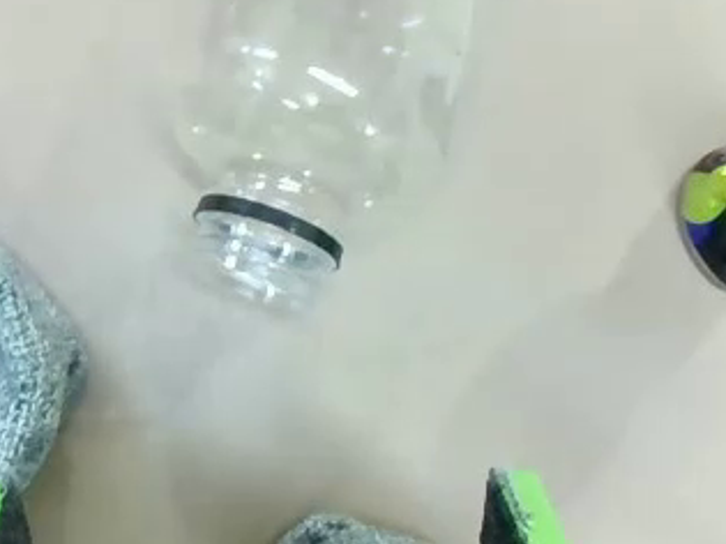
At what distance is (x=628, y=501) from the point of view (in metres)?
0.293

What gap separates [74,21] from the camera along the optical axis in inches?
10.09

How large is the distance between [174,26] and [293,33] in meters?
0.041

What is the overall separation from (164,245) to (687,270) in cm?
19.8

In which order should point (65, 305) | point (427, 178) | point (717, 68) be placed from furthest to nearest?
point (717, 68), point (427, 178), point (65, 305)

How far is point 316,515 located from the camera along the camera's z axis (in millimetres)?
259

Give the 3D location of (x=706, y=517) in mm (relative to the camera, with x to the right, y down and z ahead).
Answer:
(137, 94, 303)

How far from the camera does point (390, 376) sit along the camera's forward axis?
272 mm

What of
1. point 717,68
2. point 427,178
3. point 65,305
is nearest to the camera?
point 65,305

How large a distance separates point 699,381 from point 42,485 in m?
0.241

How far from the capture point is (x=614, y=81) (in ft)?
1.030

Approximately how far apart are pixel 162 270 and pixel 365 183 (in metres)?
0.070

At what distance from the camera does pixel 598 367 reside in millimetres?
295

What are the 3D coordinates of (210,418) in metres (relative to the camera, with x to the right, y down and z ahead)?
(-0.046, 0.045, 0.254)

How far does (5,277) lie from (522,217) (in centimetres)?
18.8

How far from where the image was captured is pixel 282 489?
0.844ft

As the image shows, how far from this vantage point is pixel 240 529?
0.252 m

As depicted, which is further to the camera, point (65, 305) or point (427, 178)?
point (427, 178)

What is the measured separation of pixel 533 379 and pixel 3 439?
18.7 cm

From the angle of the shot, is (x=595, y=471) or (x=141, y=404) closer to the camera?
(x=141, y=404)

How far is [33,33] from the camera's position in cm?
25.2

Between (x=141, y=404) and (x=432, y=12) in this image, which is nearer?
(x=141, y=404)

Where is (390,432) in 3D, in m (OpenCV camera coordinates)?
(0.010, 0.052, 0.270)
